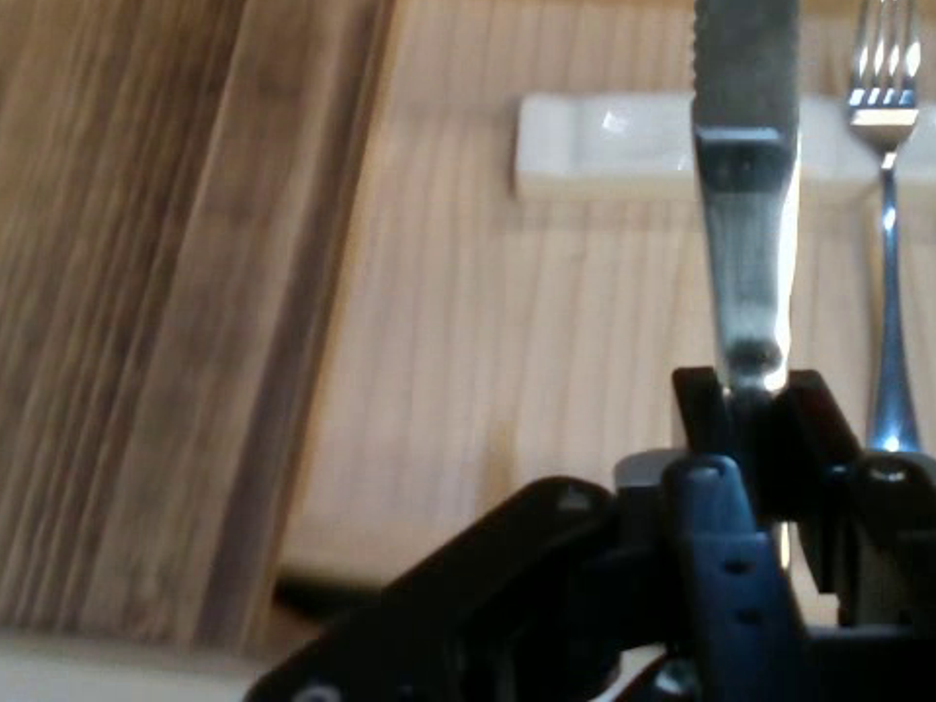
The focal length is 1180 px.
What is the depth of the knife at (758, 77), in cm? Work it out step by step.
Real size ≈ 1.3 cm
Edges: (696, 77), (796, 77)
Size in pixels = 796 − 696 = 100 px
Depth = focal length × real size / size in pixels = 1180 × 1.3 / 100 = 15.3 cm
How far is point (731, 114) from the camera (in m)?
0.156
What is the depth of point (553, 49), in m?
0.538
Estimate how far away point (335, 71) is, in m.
0.410
